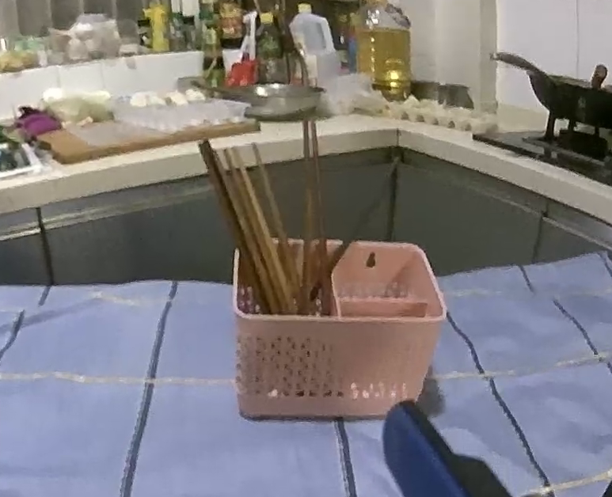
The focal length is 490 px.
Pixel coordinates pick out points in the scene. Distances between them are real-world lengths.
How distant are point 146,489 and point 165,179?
549 millimetres

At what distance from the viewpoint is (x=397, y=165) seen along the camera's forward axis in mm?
1074

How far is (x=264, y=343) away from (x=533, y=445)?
0.257 metres

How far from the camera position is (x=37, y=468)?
11.67 inches

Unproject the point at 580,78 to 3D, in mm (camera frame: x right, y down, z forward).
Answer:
(777, -456, 1125)

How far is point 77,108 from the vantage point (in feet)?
3.244

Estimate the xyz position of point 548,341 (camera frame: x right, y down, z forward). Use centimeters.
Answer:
(28.8, 9.9, 51.2)

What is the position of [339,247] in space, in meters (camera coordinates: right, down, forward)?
(0.029, -0.001, 0.424)

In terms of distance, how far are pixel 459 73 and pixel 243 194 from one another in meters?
1.157

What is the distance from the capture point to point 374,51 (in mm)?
1189

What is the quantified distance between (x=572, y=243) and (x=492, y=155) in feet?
0.720

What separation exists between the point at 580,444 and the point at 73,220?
0.724 m

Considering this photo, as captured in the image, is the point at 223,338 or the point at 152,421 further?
the point at 223,338

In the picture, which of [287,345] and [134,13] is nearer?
[287,345]

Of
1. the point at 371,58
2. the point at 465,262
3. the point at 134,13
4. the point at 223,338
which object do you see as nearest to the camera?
the point at 223,338

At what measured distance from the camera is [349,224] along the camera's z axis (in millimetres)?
1048

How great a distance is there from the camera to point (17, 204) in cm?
62.2

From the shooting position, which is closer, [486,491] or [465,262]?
[486,491]

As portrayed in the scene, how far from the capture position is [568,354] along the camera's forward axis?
487 millimetres

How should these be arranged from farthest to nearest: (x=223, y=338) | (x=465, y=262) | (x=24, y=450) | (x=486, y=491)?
(x=465, y=262)
(x=223, y=338)
(x=24, y=450)
(x=486, y=491)

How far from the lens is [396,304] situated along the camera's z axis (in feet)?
1.306

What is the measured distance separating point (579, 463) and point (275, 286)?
31.9 centimetres

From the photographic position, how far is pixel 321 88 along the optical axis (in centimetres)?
114.7
